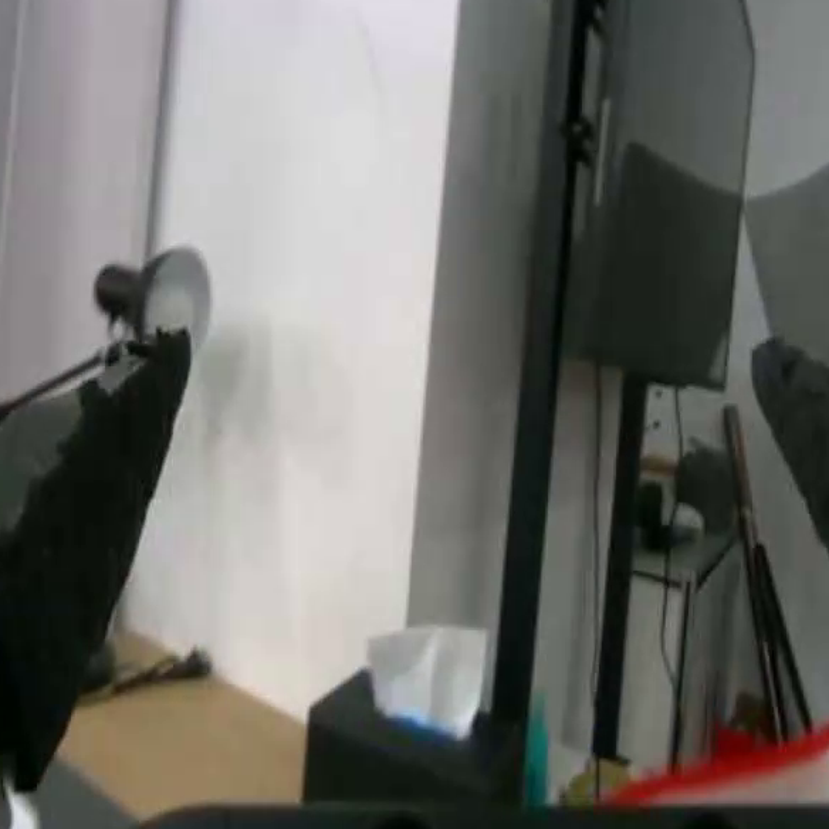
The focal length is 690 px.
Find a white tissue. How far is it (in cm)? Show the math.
Location: (423, 669)
Endpoints: (372, 678), (482, 683)
Span in the image = sqrt((482 - 372)^2 + (683 - 678)^2) = 110 px
Actual span ≈ 11.9 cm
Depth = focal length * actual span / span in the image = 690 * 11.9 / 110 = 74.6 cm
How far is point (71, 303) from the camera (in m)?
1.165
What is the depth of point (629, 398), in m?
1.335
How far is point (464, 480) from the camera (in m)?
0.941
